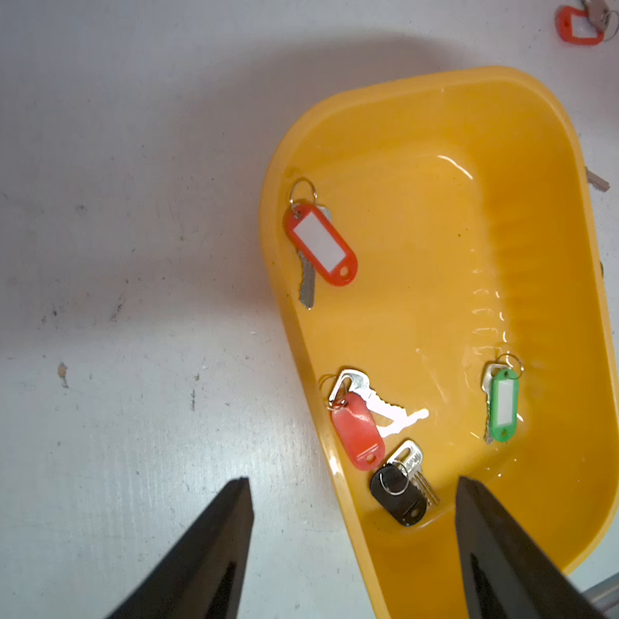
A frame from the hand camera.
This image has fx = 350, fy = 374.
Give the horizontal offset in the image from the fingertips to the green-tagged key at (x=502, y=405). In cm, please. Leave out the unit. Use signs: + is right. 10.5
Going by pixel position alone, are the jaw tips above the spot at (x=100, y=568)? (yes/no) yes
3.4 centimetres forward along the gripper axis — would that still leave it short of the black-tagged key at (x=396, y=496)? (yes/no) yes
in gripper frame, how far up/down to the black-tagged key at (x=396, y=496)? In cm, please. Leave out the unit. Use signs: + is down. 10.8
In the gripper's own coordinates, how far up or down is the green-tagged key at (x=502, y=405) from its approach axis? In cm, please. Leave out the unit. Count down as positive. 7.8
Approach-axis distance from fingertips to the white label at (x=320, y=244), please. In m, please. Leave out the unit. 0.120
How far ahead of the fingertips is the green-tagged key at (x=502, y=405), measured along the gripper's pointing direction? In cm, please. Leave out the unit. 12.2
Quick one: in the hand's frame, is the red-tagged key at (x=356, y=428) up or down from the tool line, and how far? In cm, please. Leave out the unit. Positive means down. 6.3
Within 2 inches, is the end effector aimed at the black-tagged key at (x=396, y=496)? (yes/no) no
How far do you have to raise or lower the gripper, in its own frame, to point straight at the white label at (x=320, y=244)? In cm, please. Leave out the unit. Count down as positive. -3.0
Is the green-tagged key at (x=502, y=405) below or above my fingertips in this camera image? above
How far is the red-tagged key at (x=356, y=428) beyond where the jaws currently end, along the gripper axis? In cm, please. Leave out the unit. 8.7
